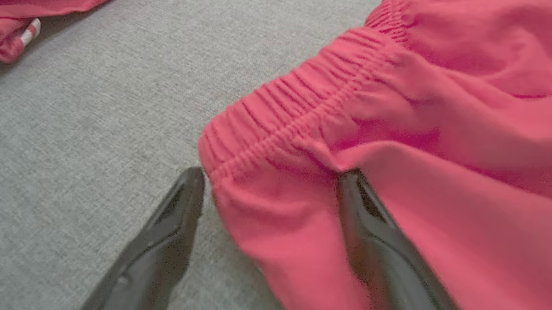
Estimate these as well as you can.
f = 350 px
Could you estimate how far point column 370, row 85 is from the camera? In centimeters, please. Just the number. 10.5
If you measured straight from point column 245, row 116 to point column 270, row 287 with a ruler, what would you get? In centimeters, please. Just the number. 4.8
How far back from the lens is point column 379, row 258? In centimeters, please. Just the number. 7.6
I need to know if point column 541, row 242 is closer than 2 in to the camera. No
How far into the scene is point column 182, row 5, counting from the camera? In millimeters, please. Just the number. 209
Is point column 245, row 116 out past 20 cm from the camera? No
